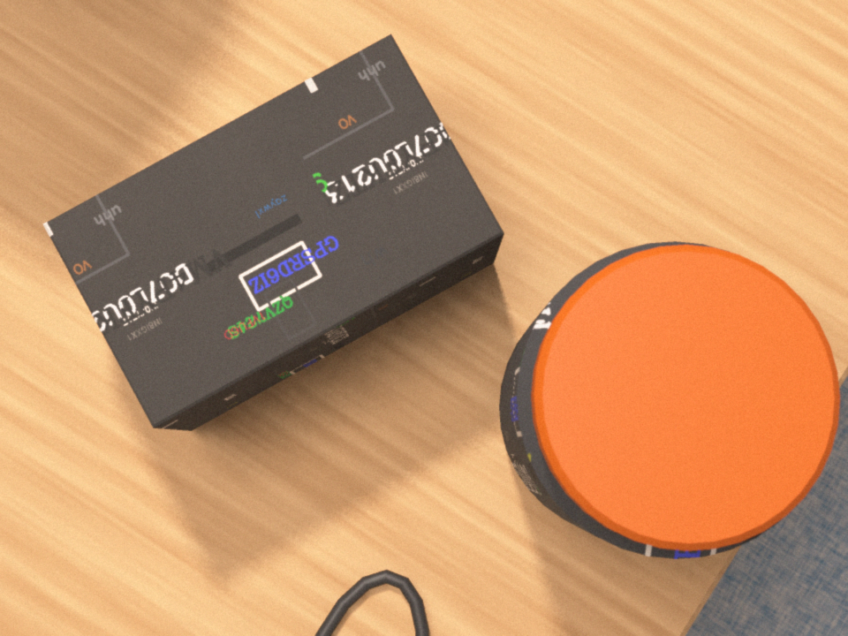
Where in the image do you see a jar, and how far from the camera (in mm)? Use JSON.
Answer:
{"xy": [671, 400], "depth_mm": 379}

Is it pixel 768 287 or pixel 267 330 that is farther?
pixel 267 330

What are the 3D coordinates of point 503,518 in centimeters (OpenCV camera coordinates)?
(2.6, 6.6, 50.2)

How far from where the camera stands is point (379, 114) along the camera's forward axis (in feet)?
1.445

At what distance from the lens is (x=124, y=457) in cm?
50.4

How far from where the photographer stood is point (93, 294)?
436 millimetres

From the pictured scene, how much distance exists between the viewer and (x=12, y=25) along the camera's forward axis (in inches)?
20.34

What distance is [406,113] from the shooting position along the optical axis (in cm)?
44.0

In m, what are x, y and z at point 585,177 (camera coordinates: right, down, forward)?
(0.054, -0.047, 0.512)

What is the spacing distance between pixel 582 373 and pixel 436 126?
9.9 cm

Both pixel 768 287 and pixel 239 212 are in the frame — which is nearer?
pixel 768 287

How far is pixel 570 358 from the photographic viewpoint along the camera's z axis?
380 millimetres

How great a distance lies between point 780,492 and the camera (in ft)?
1.237

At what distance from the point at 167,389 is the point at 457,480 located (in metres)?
0.114

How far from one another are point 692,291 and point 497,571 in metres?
0.155

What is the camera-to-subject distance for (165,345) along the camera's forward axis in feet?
1.427

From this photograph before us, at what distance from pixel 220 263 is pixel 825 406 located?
173 mm

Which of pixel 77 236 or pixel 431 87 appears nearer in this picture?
pixel 77 236
